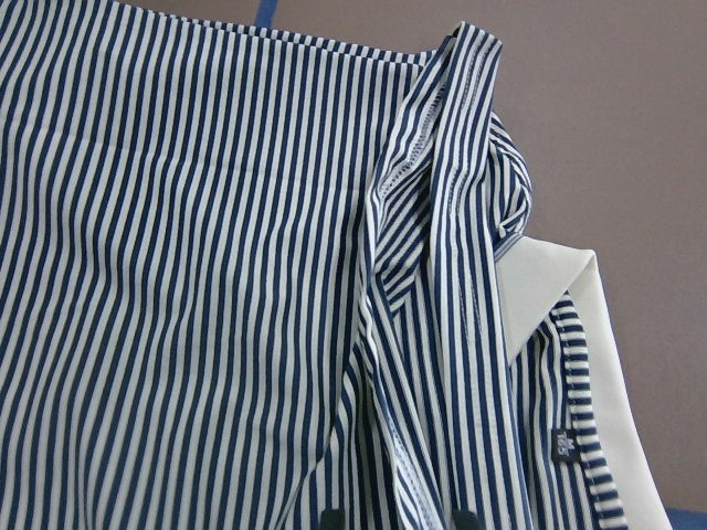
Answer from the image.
the spot at pixel column 533, row 195 z distance from camera: 11in.
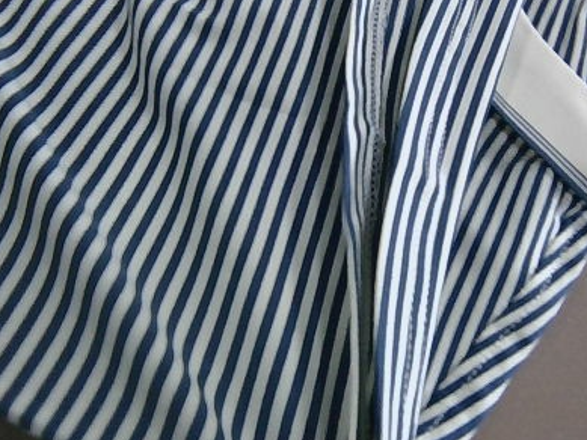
the spot at pixel column 485, row 419 z distance from camera: 9in.
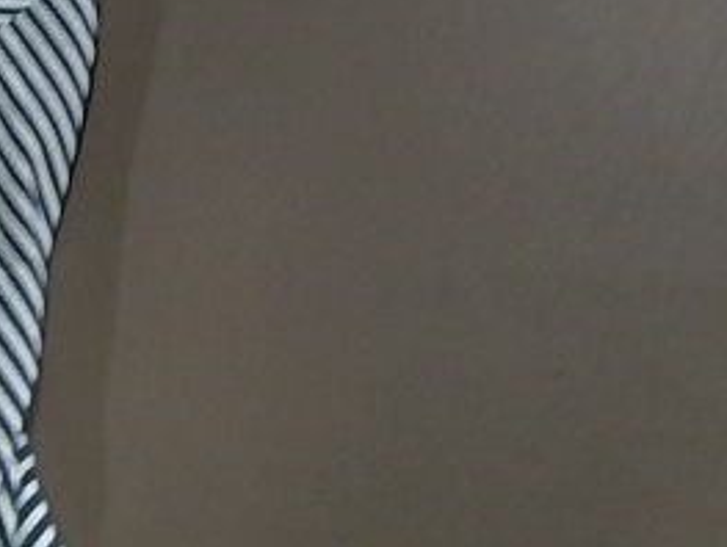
the spot at pixel column 247, row 360 z distance from camera: 14in.
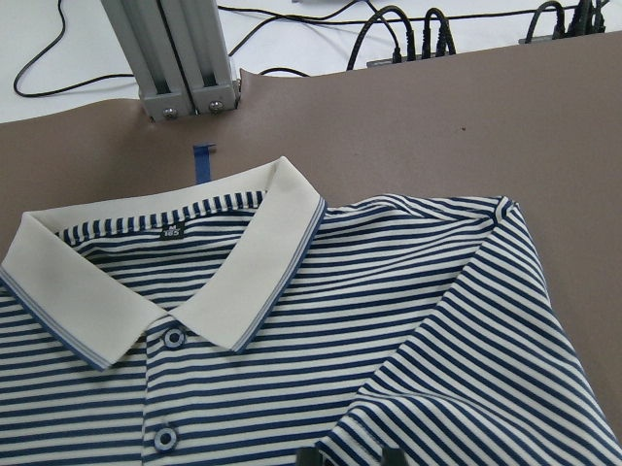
the spot at pixel column 80, row 82 z distance from camera: 21in.
